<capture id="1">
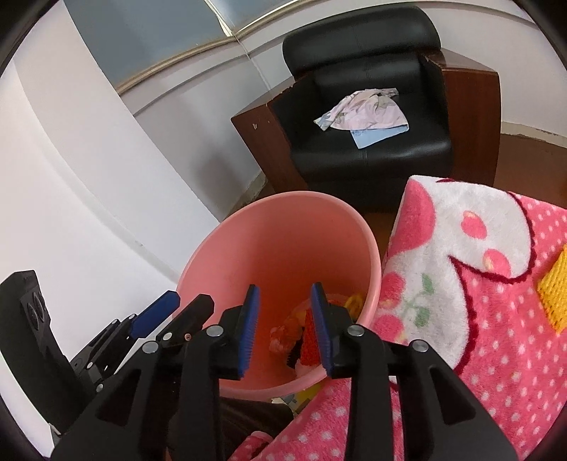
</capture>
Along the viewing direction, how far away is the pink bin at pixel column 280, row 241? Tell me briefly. 0.295 m, roughly.
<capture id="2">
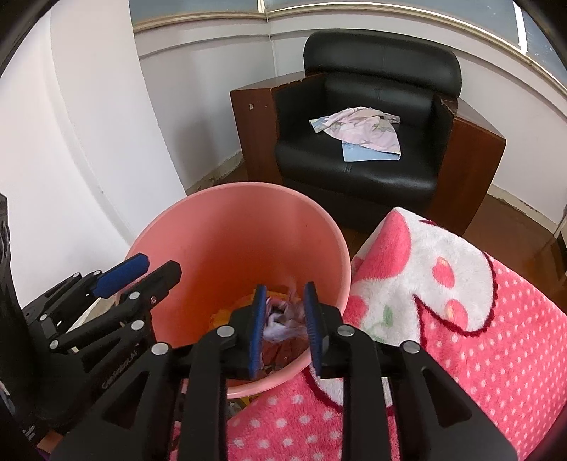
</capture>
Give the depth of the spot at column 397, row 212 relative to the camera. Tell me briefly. 0.229 m from the camera.
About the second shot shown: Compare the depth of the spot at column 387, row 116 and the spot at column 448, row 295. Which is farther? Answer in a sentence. The more distant is the spot at column 387, row 116.
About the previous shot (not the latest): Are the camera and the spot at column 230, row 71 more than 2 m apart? No
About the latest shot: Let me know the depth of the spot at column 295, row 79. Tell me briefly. 0.709 m from the camera.
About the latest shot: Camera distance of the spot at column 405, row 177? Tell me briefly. 0.545 m.
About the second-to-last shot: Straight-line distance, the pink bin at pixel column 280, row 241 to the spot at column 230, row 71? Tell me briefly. ~1.297 m
